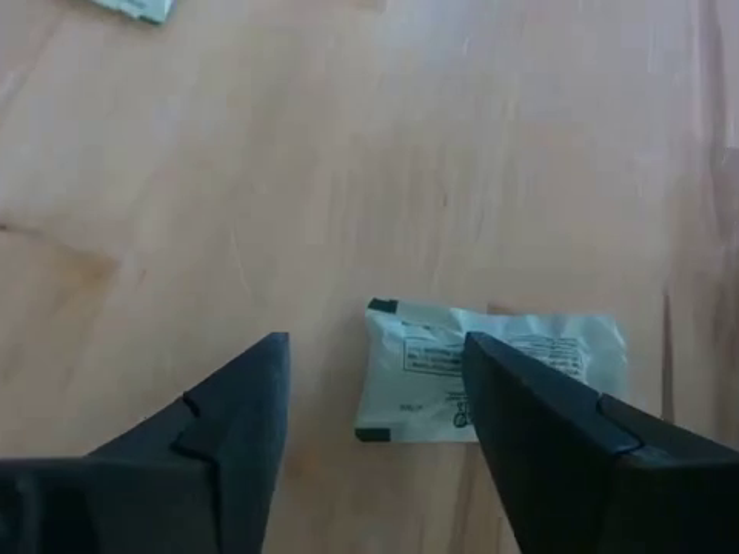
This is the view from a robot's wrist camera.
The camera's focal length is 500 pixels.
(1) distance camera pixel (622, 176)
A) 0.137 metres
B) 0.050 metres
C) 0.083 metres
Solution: A
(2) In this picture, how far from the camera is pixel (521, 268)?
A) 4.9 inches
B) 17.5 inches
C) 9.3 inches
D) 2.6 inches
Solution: A
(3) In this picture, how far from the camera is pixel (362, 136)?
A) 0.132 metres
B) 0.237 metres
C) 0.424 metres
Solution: A
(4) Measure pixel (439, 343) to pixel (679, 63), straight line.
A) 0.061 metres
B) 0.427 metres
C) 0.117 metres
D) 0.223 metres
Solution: C
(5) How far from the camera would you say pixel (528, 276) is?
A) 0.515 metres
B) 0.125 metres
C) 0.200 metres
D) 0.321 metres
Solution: B
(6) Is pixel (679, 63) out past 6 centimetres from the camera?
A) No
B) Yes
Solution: B
